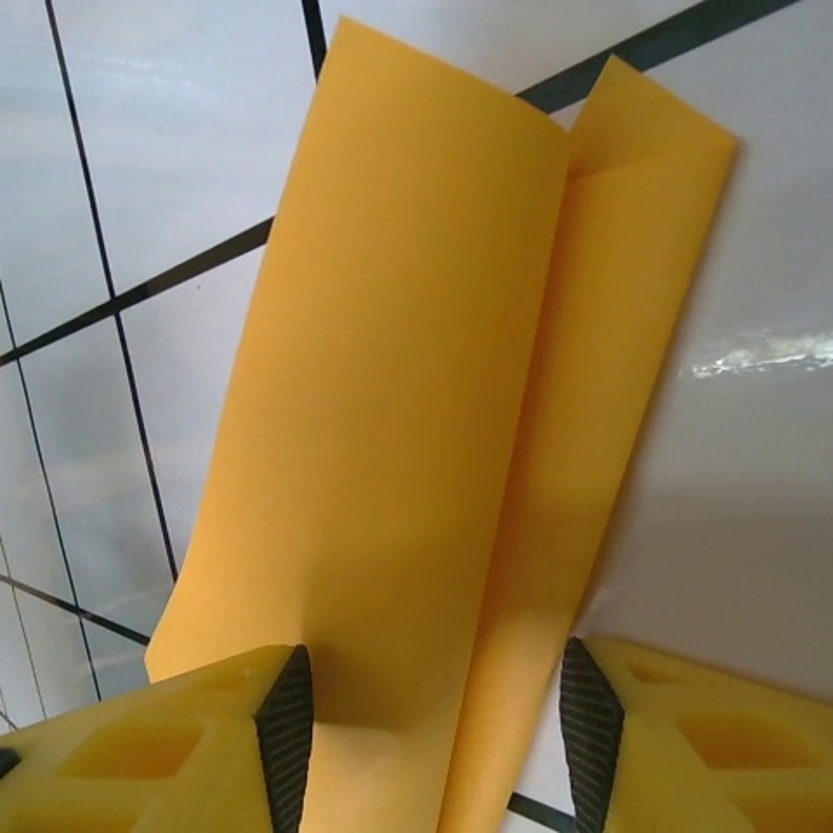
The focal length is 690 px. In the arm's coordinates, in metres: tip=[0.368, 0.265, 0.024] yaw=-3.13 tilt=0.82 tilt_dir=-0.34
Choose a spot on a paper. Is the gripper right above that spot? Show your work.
Paper: at (344, 538)
Going straight down, the gripper lands at: (438, 676)
Error right in the picture ~ -0.005 m
Error up in the picture ~ 0.022 m
Picture right, in the arm's axes = (cos(yaw), sin(yaw)) = (cos(-3.13), sin(-3.13)) = (-1.000, -0.012)
Picture up, in the arm's axes = (-sin(yaw), cos(yaw)) = (0.012, -1.000)
Move = error right * picture right + error up * picture up = -0.005 * (-1.000, -0.012) + 0.022 * (0.012, -1.000) = (0.005, -0.022) m
New position = tip + move = (0.368, 0.265) + (0.005, -0.022) = (0.373, 0.243) m
Length of the move = sqrt(0.005**2 + (-0.022)**2) = 0.023 m
Lined up (within 0.02 m)? 0.023 >= 0.02, so no
